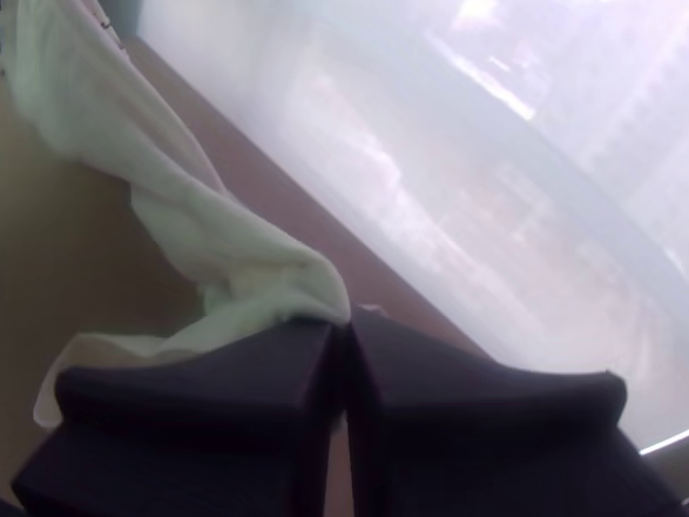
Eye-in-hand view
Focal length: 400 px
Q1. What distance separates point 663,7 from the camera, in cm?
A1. about 33.5 cm

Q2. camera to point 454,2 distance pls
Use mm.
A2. about 534 mm

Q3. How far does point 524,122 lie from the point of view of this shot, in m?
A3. about 0.574 m

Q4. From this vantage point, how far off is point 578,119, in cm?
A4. about 51.2 cm

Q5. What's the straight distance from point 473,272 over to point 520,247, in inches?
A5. about 4.7 in

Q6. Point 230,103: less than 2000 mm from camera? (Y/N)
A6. Y

